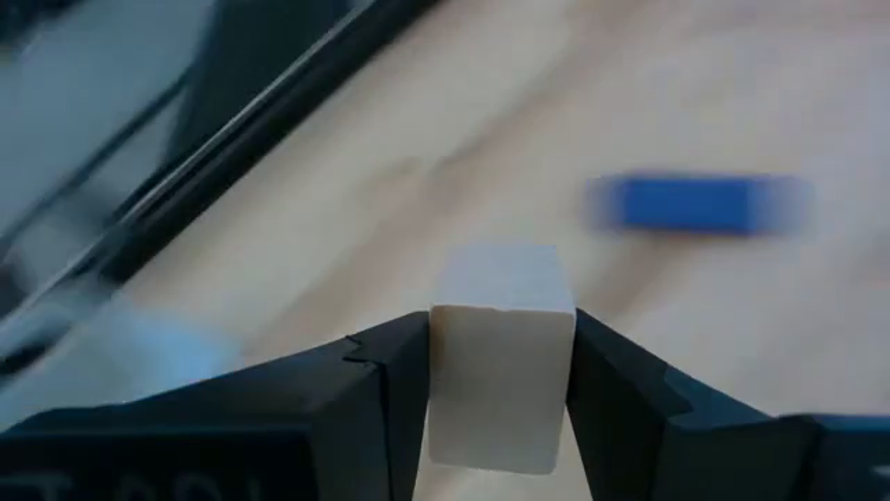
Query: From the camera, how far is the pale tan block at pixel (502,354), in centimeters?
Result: 9.3 centimeters
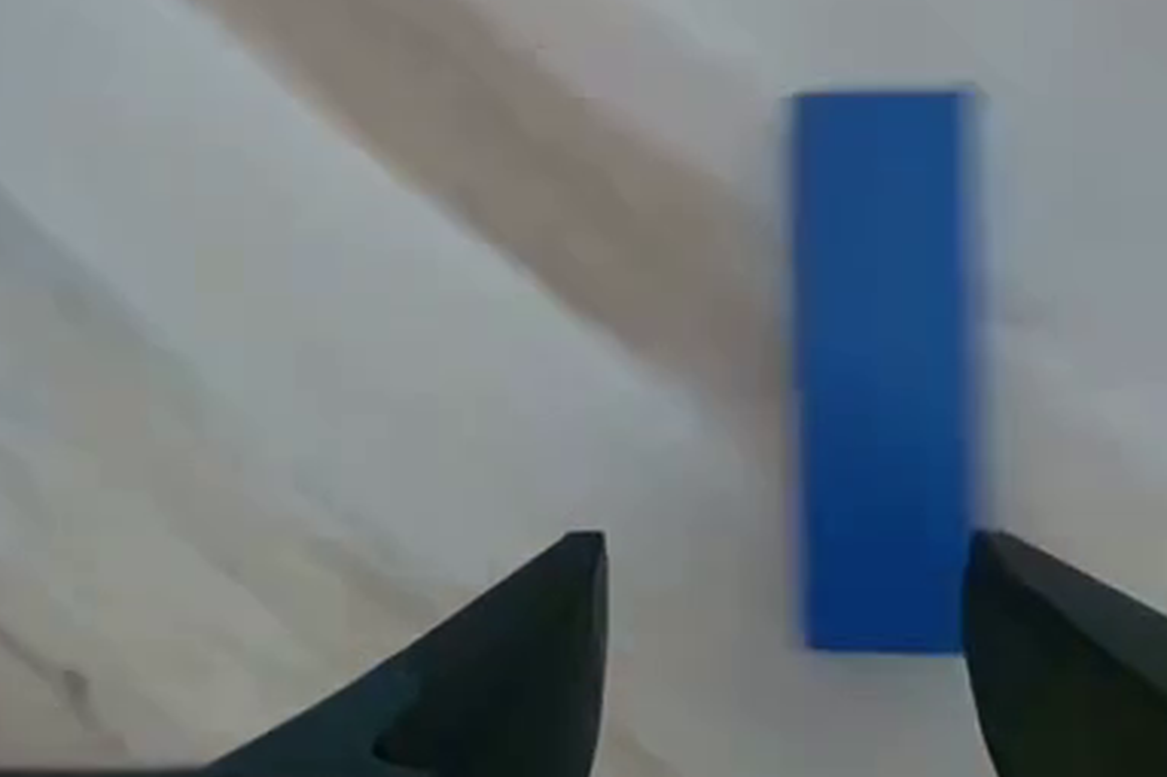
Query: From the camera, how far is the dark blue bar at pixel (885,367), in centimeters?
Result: 12.8 centimeters
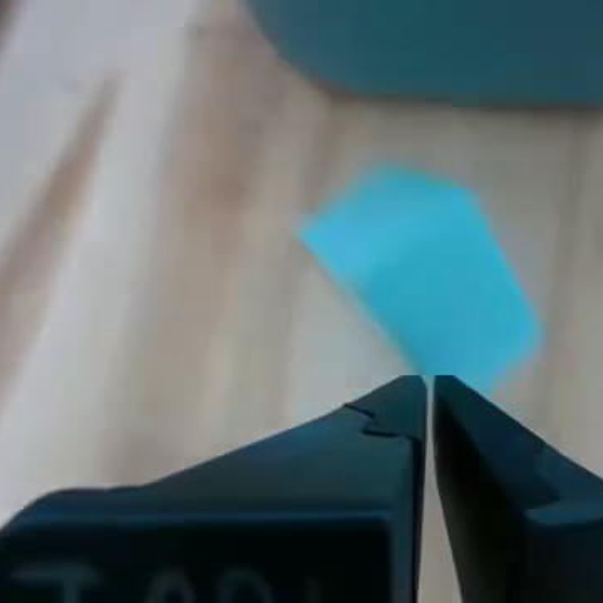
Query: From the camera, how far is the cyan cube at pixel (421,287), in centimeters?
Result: 12.4 centimeters
